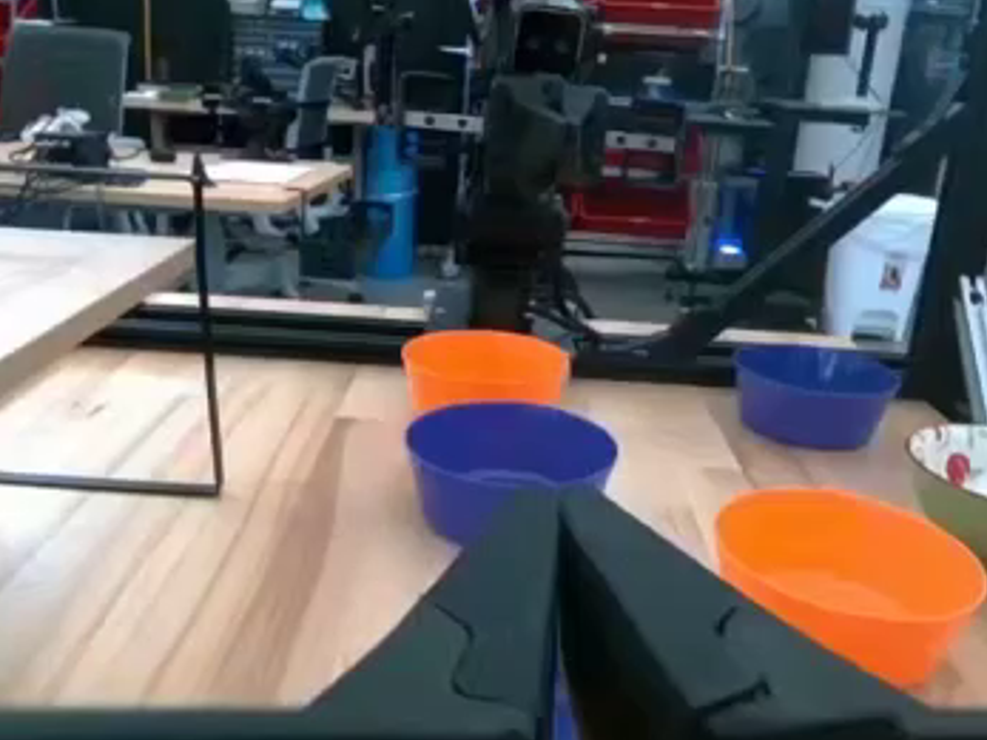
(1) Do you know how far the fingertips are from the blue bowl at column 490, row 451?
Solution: 0.447 m
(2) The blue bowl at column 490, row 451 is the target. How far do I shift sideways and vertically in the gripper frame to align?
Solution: 0.003 m left; 0.177 m down
